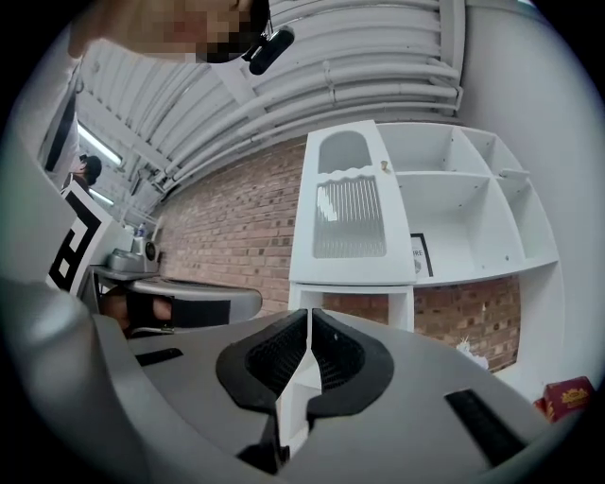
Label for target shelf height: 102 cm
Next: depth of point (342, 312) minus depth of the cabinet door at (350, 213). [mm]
~195 millimeters.
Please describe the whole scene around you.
A white shelving unit with a glass-paneled door stands by a brick wall, under a white ceiling with exposed pipes. My grey and black gripper fills the bottom of the view, with a red box off to the lower right. People are partly visible at the upper left, near a black and white printed marker.
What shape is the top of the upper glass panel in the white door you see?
Rounded, like an arch
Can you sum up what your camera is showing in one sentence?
My gripper is in front of a white cabinet with an open door and several shelves, set against a brick wall.
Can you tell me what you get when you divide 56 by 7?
Dividing 56 by 7 gives 8.
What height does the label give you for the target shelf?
The label gives a target shelf height of 102 cm.
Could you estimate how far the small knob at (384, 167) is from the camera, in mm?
~368 millimeters.
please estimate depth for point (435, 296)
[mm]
~455 millimeters.
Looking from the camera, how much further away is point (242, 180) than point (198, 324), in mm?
~1087 millimeters.
